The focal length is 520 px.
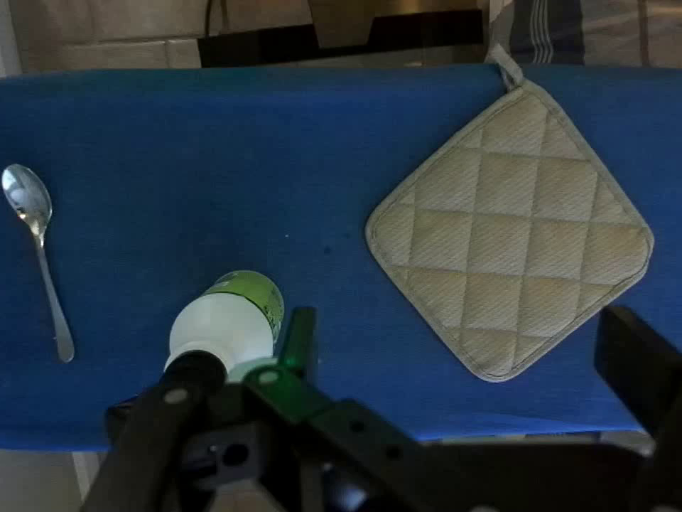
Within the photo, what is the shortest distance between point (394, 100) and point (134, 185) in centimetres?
23.6

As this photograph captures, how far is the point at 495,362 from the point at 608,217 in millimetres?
167

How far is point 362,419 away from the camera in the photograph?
0.093m

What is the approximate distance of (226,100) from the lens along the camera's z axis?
446mm

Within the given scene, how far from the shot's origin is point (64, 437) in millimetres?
490

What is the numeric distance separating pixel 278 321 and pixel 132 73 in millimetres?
241

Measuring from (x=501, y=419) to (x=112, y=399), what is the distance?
1.199 ft

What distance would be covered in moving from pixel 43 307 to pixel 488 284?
15.72 inches

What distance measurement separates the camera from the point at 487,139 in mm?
455

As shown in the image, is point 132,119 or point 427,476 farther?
point 132,119

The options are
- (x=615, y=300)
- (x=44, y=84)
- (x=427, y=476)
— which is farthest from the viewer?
(x=615, y=300)

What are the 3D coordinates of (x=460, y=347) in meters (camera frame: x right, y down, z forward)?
(0.112, 0.085, 0.480)

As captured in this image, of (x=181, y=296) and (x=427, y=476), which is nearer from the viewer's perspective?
(x=427, y=476)

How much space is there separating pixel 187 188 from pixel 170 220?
1.27 inches

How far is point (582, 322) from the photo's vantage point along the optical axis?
478 millimetres

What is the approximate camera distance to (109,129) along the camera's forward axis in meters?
0.448

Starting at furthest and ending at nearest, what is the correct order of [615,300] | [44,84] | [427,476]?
[615,300] > [44,84] > [427,476]

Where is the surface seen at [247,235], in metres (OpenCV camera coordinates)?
(-0.083, -0.018, 0.467)

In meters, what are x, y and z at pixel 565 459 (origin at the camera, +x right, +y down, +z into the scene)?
(0.039, 0.036, 0.090)

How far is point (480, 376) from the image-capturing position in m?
0.485

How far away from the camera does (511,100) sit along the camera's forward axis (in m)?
0.450

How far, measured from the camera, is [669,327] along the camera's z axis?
486 mm
